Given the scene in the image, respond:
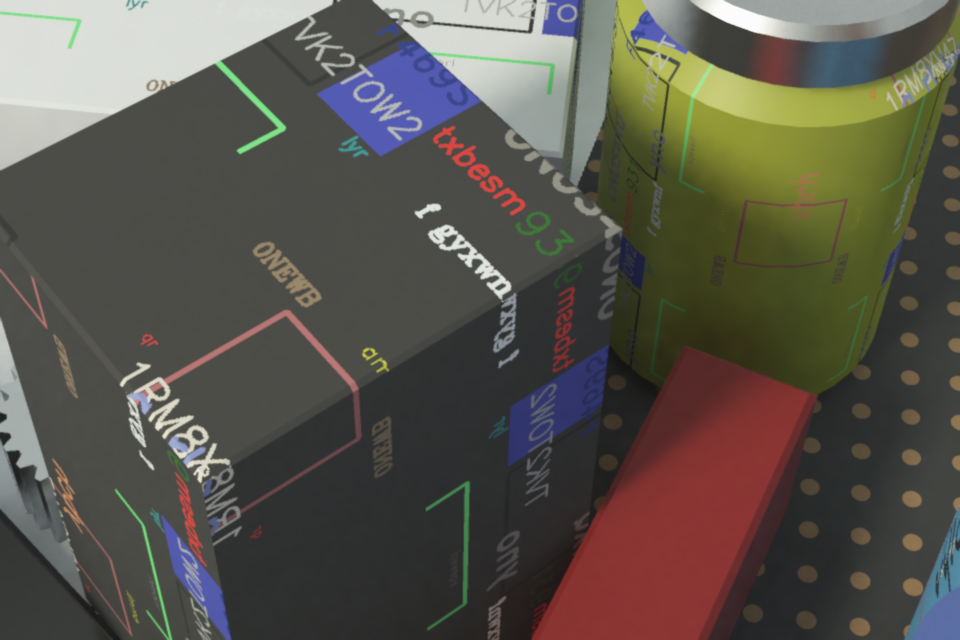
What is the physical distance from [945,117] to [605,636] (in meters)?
0.199

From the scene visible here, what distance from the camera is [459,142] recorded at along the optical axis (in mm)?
277

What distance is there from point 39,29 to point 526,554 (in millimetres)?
143

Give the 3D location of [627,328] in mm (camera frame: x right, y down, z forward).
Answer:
(31, 2, 390)

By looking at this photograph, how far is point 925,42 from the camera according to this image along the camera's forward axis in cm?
32.2

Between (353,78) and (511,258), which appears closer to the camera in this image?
(511,258)

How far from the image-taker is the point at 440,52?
361 mm

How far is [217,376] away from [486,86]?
0.124 metres

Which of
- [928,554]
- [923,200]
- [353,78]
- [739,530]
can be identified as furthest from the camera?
[923,200]

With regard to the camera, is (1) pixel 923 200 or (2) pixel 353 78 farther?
(1) pixel 923 200

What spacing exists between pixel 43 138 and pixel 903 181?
0.167 m

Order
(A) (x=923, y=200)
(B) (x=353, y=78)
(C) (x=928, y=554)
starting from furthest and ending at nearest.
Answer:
1. (A) (x=923, y=200)
2. (C) (x=928, y=554)
3. (B) (x=353, y=78)

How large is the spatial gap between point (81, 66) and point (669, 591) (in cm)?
15.2

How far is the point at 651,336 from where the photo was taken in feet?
1.261

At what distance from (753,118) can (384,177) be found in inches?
3.26

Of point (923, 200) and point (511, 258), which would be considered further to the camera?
point (923, 200)

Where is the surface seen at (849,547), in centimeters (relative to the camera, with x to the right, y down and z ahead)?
(7.6, 4.7, 37.8)

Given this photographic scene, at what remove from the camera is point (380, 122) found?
0.280m

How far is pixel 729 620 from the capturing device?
0.347 meters

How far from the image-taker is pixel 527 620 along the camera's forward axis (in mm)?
343

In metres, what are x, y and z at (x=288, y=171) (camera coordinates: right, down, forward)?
(-0.029, -0.022, 0.273)

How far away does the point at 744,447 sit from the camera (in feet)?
1.117

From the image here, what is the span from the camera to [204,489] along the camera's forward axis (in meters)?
0.241
